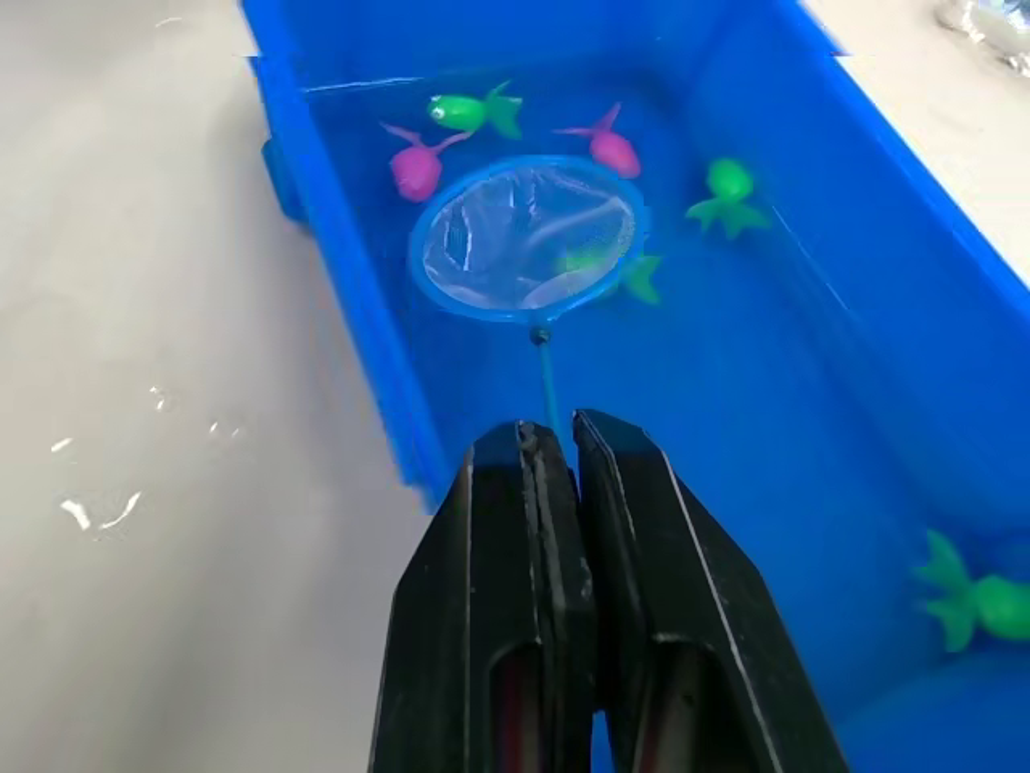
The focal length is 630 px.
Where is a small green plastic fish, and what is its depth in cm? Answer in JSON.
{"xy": [731, 184], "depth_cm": 25.1}
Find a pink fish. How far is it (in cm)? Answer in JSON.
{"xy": [416, 168], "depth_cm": 22.7}
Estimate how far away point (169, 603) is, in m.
0.171
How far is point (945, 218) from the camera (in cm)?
19.7
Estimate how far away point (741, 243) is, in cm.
25.1
